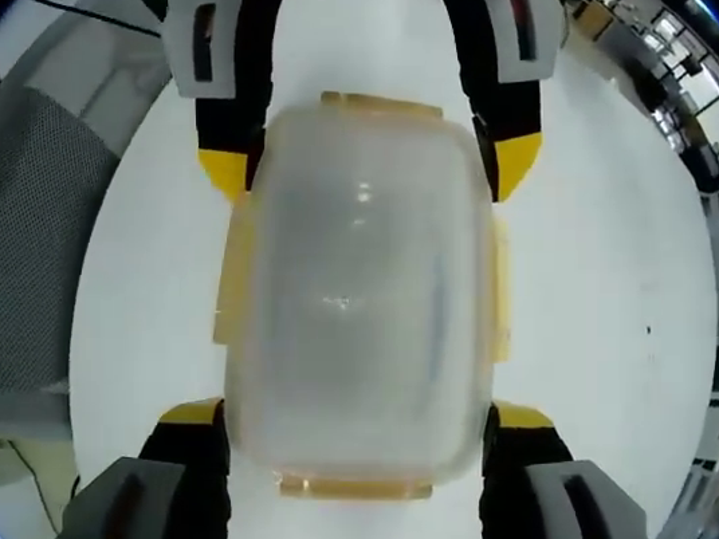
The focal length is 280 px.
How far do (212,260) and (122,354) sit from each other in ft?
0.347

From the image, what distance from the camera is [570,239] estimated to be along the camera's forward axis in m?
0.204

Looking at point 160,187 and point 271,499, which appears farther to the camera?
point 160,187

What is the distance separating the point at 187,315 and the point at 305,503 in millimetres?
152

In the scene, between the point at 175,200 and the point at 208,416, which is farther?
the point at 175,200

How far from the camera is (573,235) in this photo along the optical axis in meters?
0.206

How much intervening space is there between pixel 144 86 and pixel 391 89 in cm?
26.8

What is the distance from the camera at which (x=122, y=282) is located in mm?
160

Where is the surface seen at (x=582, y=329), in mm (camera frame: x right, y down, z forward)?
(195, 49, 188)

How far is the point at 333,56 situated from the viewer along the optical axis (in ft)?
0.725

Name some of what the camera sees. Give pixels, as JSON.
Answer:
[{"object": "mesh-backed chair", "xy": [24, 235]}]

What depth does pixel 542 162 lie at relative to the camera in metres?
0.219

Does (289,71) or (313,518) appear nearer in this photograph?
(313,518)

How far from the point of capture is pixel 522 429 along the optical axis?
0.072 meters

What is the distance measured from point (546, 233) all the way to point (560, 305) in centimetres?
6.0

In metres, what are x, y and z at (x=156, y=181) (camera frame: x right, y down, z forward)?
(-0.163, -0.073, 0.179)

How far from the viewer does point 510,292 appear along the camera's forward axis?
0.186m

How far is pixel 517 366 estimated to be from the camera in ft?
0.575
